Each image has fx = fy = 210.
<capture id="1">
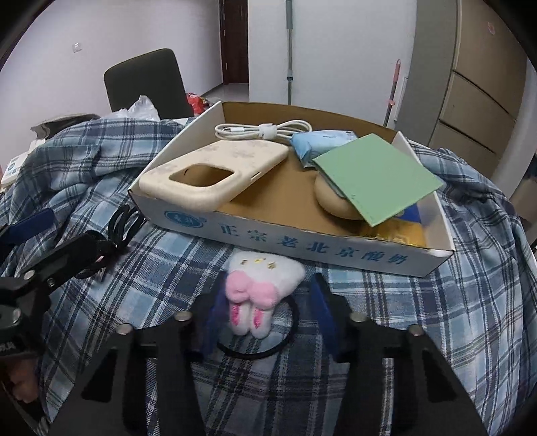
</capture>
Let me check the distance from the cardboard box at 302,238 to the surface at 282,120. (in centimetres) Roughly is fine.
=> 19
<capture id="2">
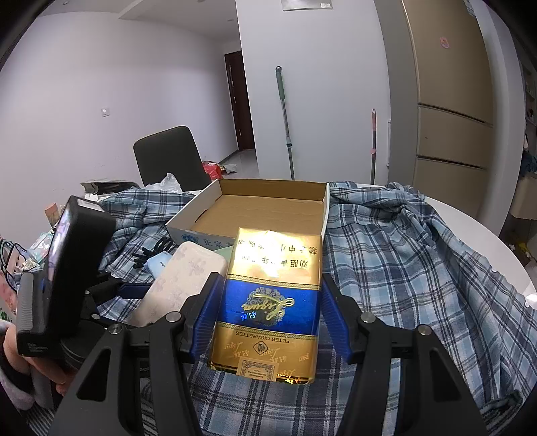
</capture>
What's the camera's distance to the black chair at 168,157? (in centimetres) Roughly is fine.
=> 100
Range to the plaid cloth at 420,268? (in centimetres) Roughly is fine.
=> 21
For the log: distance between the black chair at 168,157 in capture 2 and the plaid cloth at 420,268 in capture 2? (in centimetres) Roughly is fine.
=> 116
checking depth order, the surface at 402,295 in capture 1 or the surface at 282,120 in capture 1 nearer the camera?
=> surface at 402,295 in capture 1
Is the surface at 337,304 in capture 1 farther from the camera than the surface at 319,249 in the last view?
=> no
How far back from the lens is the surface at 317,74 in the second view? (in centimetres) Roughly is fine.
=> 103
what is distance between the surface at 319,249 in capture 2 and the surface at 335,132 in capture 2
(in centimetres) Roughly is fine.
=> 133
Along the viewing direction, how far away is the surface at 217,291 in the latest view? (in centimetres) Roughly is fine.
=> 10
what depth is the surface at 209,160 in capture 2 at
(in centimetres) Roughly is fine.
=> 313
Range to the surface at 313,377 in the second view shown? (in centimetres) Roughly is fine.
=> 8
